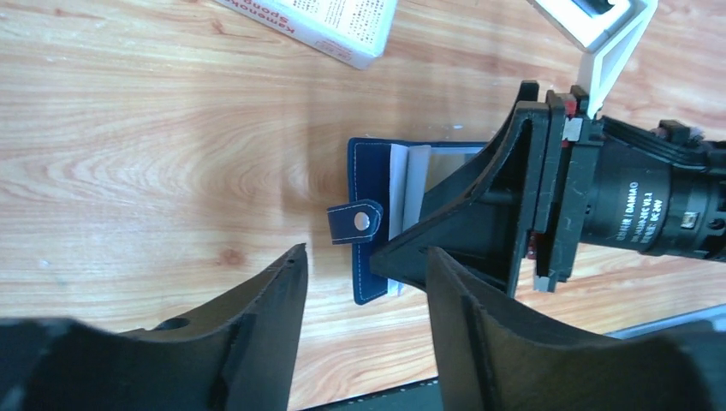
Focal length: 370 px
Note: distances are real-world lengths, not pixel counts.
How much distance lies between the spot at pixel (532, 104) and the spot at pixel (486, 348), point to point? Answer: 10.6 cm
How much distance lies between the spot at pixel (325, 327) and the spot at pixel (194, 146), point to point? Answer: 15.1 cm
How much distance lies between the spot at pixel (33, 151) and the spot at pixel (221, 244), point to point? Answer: 10.5 cm
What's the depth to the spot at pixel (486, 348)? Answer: 7.6 cm
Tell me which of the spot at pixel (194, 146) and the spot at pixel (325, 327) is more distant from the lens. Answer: The spot at pixel (325, 327)
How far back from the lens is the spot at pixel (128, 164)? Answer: 20.7 cm
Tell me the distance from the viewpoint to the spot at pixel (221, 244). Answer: 23.2 cm
